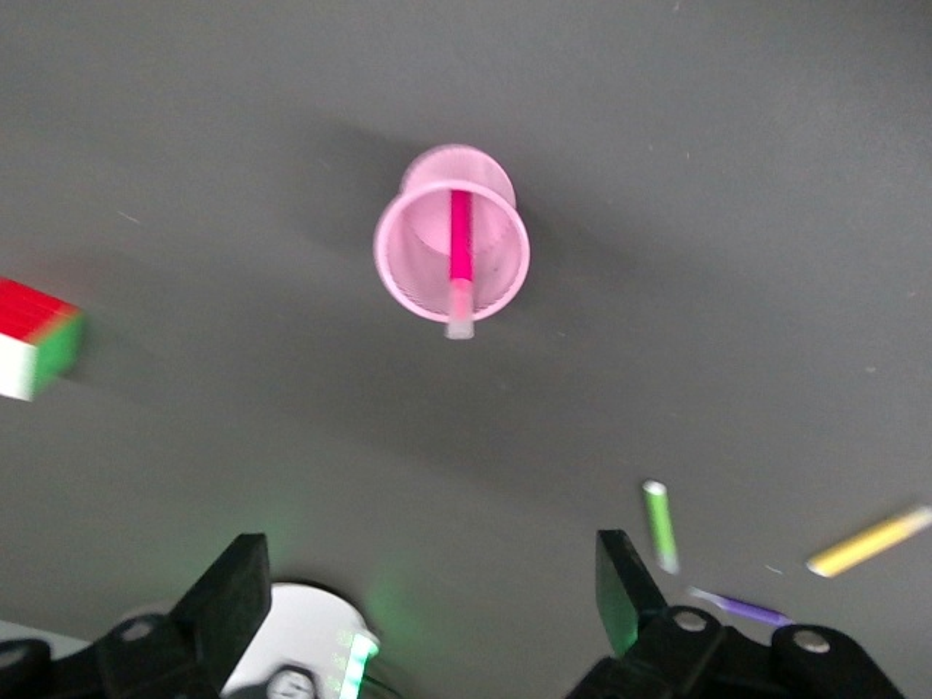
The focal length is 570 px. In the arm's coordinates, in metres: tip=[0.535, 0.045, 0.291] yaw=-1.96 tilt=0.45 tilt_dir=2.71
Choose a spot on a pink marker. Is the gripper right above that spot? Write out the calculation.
Pink marker: pixel (457, 287)
Spot straight below the gripper: (457, 284)
Error right in the image ~ 0.000 m
Error up in the image ~ -0.002 m
Image right, in the arm's axes = (cos(yaw), sin(yaw)) = (cos(-1.96), sin(-1.96)) = (-0.379, -0.925)
Image up, in the arm's axes = (-sin(yaw), cos(yaw)) = (0.925, -0.379)
Move = error right * image right + error up * image up = 0.000 * (-0.379, -0.925) + (-0.002) * (0.925, -0.379) = (-0.002, 0.001) m
Target = tip + move = (0.535, 0.045) + (-0.002, 0.001) = (0.533, 0.046) m
Length of the move = sqrt((-0.002)**2 + 0.001**2) = 0.002 m
Lined up (within 0.02 m)? 0.002 < 0.02, so yes
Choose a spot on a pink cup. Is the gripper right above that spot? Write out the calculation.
Pink cup: pixel (412, 232)
Spot straight below the gripper: (457, 284)
Error right in the image ~ -0.034 m
Error up in the image ~ 0.009 m
Image right, in the arm's axes = (cos(yaw), sin(yaw)) = (cos(-1.96), sin(-1.96)) = (-0.379, -0.925)
Image up, in the arm's axes = (-sin(yaw), cos(yaw)) = (0.925, -0.379)
Move = error right * image right + error up * image up = -0.034 * (-0.379, -0.925) + 0.009 * (0.925, -0.379) = (0.021, 0.028) m
Target = tip + move = (0.535, 0.045) + (0.021, 0.028) = (0.556, 0.073) m
Length of the move = sqrt(0.021**2 + 0.028**2) = 0.035 m
Lined up (within 0.02 m)? 0.035 >= 0.02, so no
